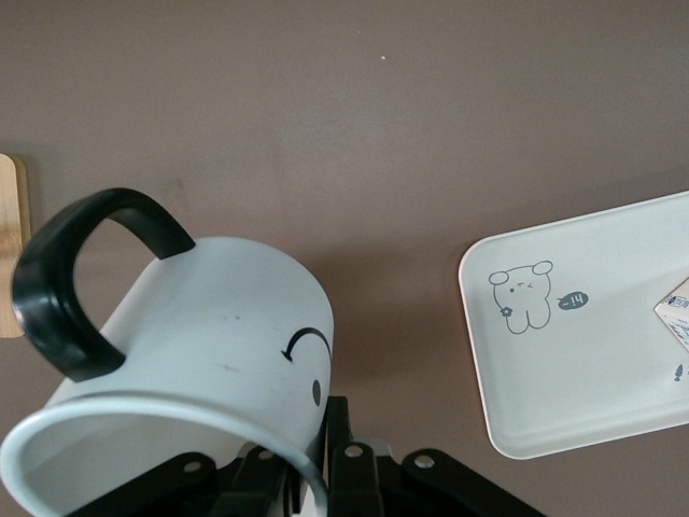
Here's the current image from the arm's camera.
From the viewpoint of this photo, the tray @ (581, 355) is three hundred ninety-two millimetres away.
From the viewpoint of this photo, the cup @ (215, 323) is one hundred nineteen millimetres away.
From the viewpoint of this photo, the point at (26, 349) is three hundred eighty millimetres away.
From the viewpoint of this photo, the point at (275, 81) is three hundred forty-nine millimetres away.
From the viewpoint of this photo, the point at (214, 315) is one hundred twenty-two millimetres away.
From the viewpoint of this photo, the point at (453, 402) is three hundred ninety-seven millimetres away.
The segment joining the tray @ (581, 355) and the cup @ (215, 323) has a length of three hundred eighty-two millimetres.
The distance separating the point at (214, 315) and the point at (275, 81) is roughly two hundred eighty-four millimetres.
